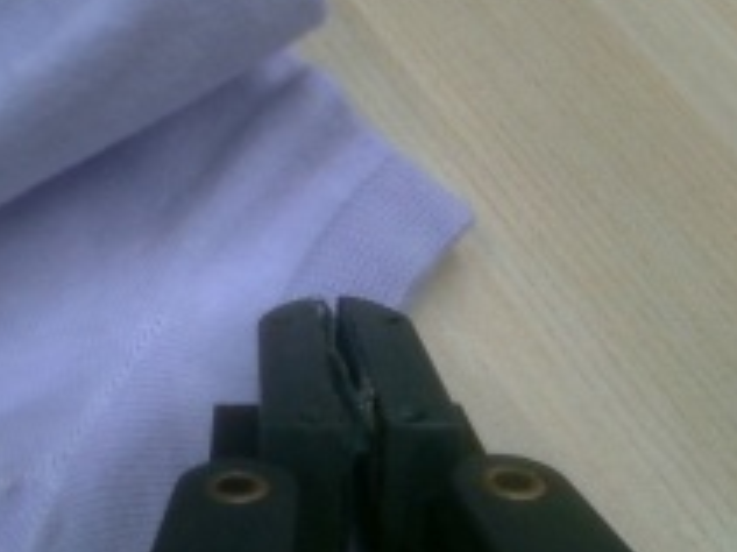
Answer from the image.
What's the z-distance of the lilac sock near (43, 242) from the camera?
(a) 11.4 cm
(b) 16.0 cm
(a) 11.4 cm
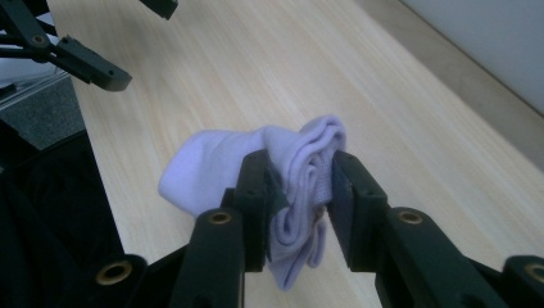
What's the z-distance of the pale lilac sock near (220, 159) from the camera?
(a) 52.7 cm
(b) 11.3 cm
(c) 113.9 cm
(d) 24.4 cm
(b) 11.3 cm
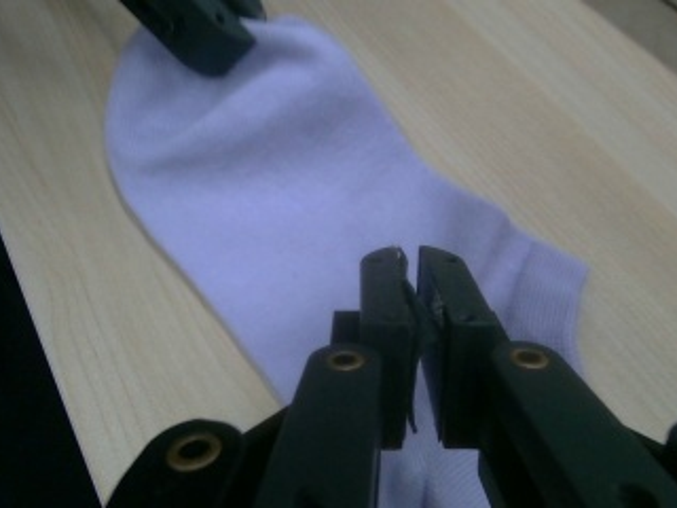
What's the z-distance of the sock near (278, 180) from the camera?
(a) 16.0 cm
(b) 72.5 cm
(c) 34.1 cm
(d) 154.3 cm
(a) 16.0 cm
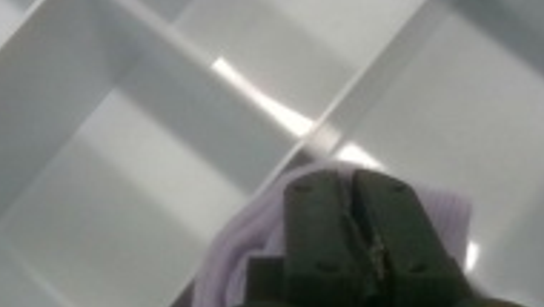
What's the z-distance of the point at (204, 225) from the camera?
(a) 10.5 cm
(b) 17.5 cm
(b) 17.5 cm
